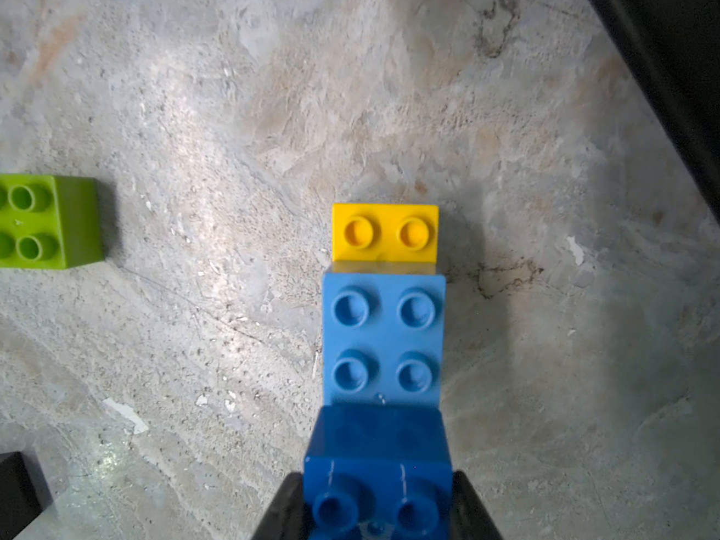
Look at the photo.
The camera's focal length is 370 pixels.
1. Distance the end effector must still advance to draw level with the half-built giraffe at x=383, y=338? [centimetres] Just the number.
1.5
2. how far sideways is the half-built giraffe at x=383, y=338 from the tool tip
[centimetres] Just the number. Count right as positive.
0.3
3. What about the dark blue brick at x=377, y=445, within 4.4 centimeters of the jaw tips? Write 1 for yes and 0 for no.
1
4. Give the up/down error between the gripper's forward axis and the half-built giraffe at x=383, y=338, measured in the wrist camera view. [centimetres] Just the number. Positive means down.
-3.4
